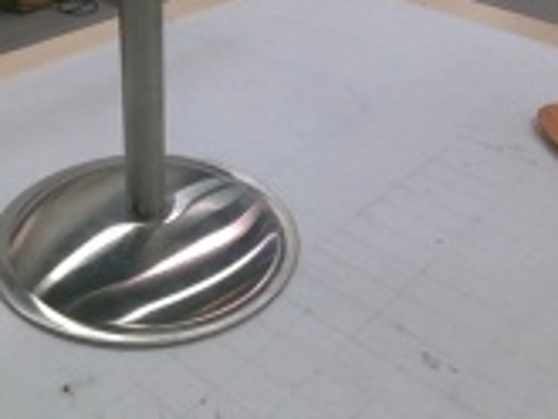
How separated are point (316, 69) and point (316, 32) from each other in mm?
72

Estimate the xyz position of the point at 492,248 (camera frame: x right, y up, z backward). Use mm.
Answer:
(106, -19, -373)

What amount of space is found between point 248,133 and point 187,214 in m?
0.106

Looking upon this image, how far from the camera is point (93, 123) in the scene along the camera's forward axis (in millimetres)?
447

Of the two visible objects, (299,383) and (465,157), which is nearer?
(299,383)

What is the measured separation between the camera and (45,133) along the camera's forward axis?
0.432 meters

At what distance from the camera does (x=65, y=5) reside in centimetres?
224.0

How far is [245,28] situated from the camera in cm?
58.9

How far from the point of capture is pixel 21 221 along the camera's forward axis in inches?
13.90

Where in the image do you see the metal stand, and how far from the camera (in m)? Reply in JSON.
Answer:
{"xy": [140, 241], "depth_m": 0.342}

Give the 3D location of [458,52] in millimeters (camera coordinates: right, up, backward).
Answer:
(141, 125, -581)

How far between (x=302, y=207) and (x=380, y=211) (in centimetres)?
4.2

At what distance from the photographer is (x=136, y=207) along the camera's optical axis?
0.346 m

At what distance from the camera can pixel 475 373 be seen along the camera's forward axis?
0.997 feet

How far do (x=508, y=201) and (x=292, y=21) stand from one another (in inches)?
10.86

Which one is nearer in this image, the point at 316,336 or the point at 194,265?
the point at 316,336

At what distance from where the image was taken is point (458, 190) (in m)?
0.414

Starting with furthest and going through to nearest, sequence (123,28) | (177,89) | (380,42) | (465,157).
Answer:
(380,42) → (177,89) → (465,157) → (123,28)
